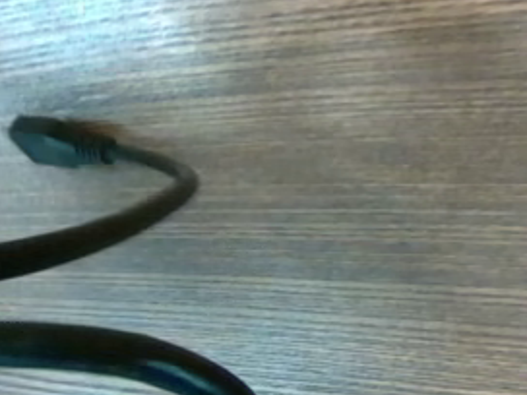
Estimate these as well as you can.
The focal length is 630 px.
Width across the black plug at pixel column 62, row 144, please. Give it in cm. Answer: About 1.8cm.
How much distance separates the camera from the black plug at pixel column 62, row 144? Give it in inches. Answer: Close to 9.3in.
